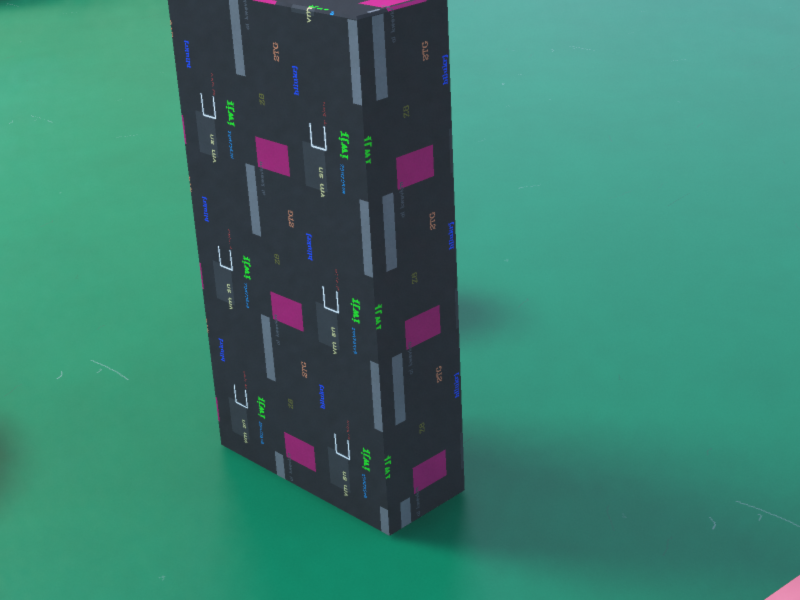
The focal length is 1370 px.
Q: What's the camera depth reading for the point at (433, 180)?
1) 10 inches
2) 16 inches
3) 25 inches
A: 2) 16 inches
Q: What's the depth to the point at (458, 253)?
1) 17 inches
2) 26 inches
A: 2) 26 inches
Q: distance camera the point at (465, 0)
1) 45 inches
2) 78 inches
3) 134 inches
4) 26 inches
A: 1) 45 inches
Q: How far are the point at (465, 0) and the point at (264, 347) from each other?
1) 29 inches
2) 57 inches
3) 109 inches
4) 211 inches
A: 1) 29 inches
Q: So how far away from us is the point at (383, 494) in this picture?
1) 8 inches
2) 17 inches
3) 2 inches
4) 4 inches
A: 2) 17 inches
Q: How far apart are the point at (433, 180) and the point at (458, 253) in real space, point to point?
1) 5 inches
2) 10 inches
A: 2) 10 inches
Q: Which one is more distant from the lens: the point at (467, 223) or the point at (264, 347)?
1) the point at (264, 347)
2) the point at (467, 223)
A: 2) the point at (467, 223)
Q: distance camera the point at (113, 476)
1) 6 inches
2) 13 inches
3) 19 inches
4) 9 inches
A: 3) 19 inches
